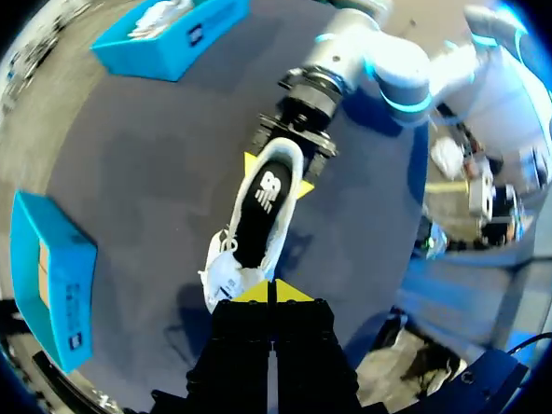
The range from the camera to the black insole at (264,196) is 0.298 m.
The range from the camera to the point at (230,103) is 0.351 m.
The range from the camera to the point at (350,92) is 0.263 m.
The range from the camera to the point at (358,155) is 0.368 m.
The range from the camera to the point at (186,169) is 0.328 m.
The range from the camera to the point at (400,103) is 0.255 m.
